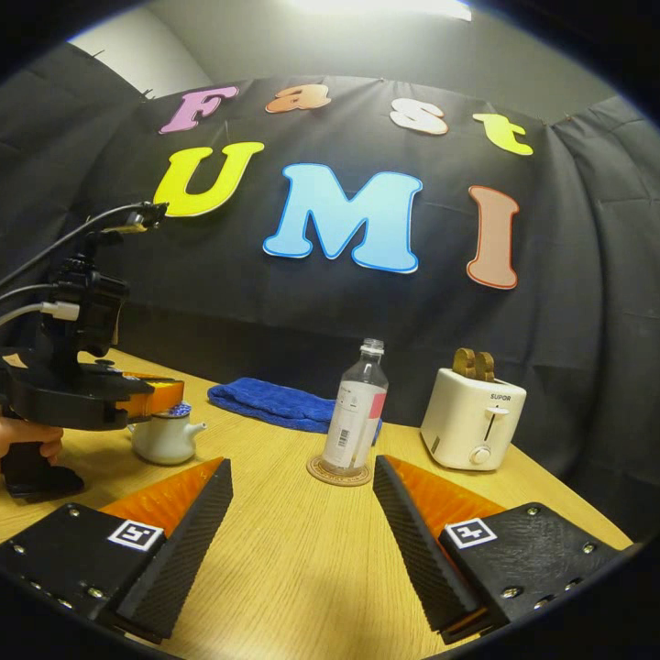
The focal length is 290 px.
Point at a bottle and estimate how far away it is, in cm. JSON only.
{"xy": [362, 390], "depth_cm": 31.4}
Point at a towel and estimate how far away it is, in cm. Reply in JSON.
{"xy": [252, 397], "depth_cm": 50.9}
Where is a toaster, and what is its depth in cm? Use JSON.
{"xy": [472, 411], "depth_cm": 35.2}
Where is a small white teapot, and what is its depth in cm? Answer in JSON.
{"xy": [163, 436], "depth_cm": 26.5}
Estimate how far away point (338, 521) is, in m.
0.23
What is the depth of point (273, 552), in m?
0.17
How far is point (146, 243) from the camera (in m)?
0.70
